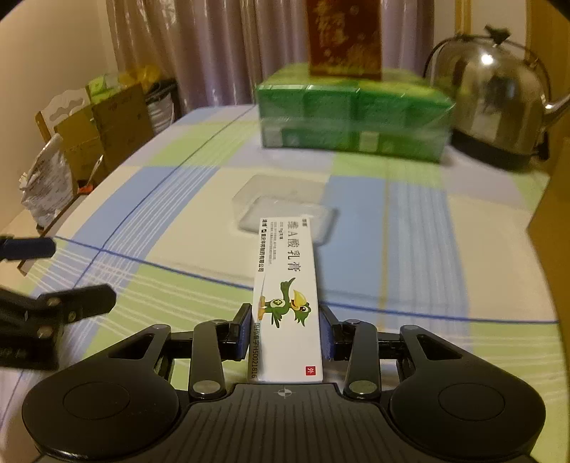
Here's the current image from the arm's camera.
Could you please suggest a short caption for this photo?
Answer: Gripper at a striped tabletop
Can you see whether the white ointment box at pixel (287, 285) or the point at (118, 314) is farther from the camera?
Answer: The point at (118, 314).
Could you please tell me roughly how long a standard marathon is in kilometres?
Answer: About 42 kilometres
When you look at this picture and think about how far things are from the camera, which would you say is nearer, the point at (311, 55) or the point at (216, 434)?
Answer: The point at (216, 434).
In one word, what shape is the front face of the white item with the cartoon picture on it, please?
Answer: Rectangular
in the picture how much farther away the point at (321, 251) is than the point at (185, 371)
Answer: 7.7 centimetres.
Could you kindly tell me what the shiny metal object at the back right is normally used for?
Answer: It is normally used for boiling water.
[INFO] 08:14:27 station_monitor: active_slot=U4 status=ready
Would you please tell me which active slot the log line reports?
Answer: U4
